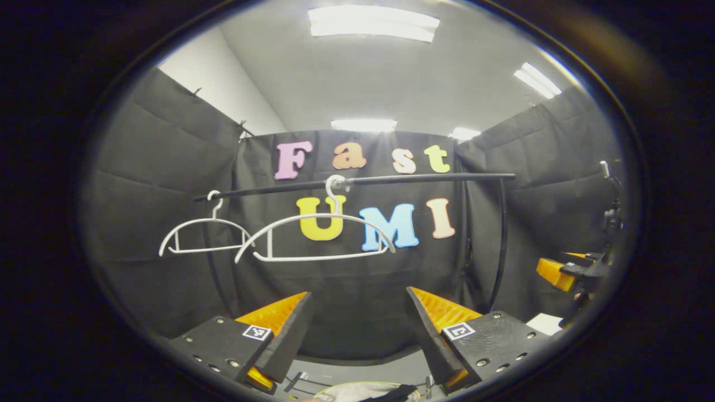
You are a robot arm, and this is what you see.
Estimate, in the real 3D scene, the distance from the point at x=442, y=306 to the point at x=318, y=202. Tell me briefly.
109.4 cm or so.
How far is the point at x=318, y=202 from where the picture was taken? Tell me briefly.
Roughly 115.8 cm from the viewpoint.
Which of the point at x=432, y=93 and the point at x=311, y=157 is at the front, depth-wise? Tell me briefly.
The point at x=311, y=157 is nearer.
